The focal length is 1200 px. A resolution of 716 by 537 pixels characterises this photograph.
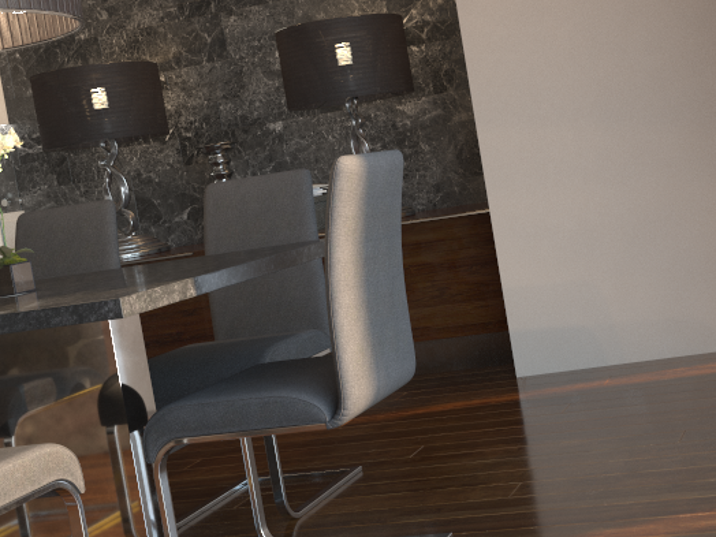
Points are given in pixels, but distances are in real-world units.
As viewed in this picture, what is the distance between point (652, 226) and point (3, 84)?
3.81 m

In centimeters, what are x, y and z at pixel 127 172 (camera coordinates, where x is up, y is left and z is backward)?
(51, 118, -661)

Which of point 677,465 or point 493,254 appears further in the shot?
point 493,254

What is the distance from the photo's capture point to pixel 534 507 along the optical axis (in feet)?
10.2

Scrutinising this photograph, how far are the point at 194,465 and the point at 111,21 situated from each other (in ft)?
9.70

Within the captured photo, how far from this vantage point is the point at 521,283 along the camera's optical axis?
485 cm

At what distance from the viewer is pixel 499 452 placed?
12.3 feet

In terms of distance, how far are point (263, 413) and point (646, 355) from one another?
244 centimetres

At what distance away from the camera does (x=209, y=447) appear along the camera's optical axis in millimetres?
4700

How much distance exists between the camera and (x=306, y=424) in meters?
2.65

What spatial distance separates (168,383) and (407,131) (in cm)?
277

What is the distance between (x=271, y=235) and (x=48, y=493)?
53.5 inches

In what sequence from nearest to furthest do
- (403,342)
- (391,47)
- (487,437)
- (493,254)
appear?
(403,342)
(487,437)
(493,254)
(391,47)

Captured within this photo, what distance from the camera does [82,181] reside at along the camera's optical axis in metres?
6.72

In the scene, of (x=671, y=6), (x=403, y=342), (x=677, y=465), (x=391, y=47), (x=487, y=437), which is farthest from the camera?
(x=391, y=47)

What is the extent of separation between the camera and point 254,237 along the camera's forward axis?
388 centimetres

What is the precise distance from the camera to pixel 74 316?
2.45 m

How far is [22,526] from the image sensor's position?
3152mm

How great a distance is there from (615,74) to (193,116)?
8.41 feet

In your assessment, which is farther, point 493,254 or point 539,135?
point 493,254

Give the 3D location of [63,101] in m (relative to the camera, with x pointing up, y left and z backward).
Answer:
(0.79, 1.36, -5.96)

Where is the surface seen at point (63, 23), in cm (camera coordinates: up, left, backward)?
(63, 75, -326)

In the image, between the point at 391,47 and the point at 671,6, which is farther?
the point at 391,47
